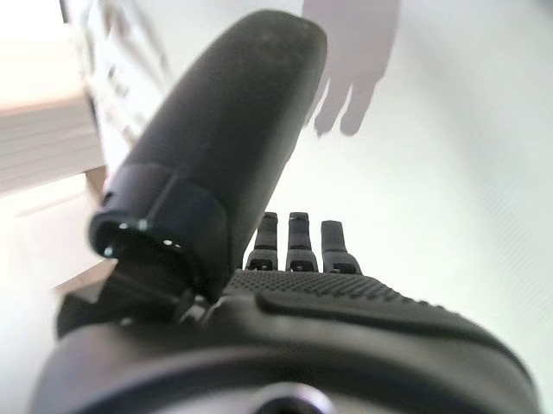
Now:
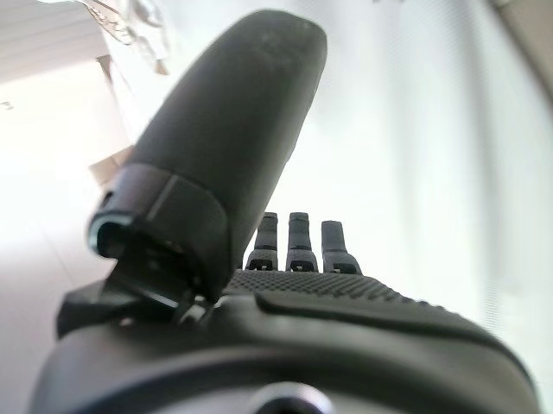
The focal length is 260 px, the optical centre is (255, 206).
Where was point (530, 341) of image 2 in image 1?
out of view
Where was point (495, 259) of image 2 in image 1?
out of view
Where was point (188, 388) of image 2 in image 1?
on the gripper
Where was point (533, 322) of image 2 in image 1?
out of view
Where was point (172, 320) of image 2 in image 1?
on the gripper
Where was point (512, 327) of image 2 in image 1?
out of view
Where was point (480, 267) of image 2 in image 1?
out of view
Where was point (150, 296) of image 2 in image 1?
on the gripper
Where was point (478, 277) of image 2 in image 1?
out of view
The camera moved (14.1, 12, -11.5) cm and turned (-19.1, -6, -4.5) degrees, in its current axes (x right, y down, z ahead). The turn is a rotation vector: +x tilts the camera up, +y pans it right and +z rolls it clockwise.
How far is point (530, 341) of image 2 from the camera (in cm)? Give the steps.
Match in image 1: out of view, so can't triangulate
Depth by eye ≈ 31.8 cm
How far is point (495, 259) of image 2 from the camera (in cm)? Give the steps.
Match in image 1: out of view, so can't triangulate
Depth by eye ≈ 31.6 cm
